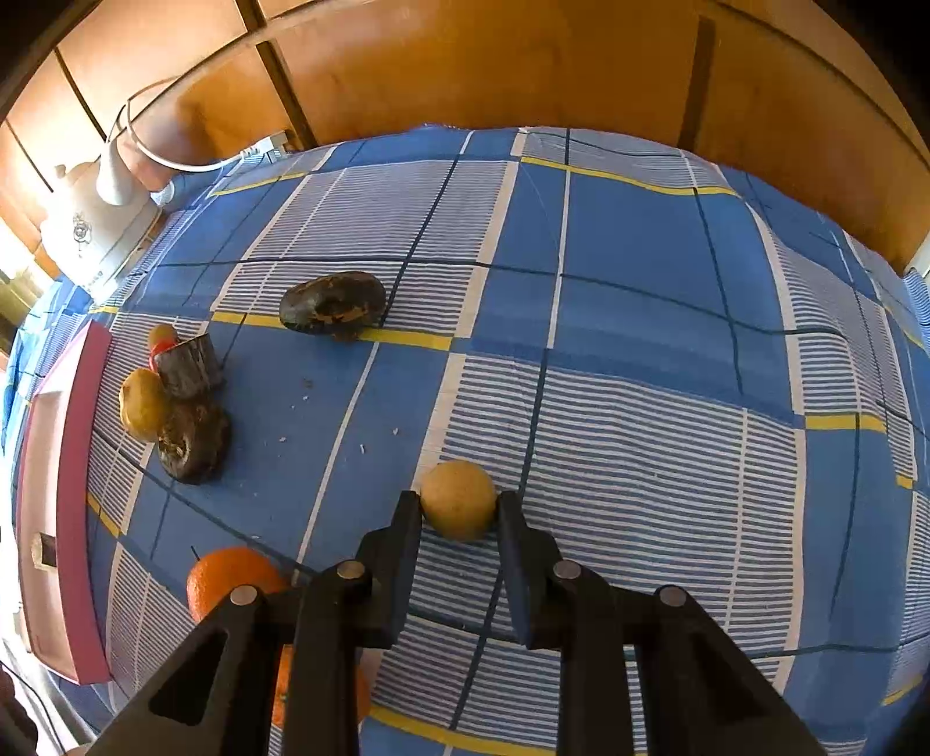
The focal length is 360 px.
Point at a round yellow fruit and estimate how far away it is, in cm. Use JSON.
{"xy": [457, 492], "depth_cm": 11.0}
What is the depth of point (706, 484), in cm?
11.4
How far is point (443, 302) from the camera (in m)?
0.164
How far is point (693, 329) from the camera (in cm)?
14.0
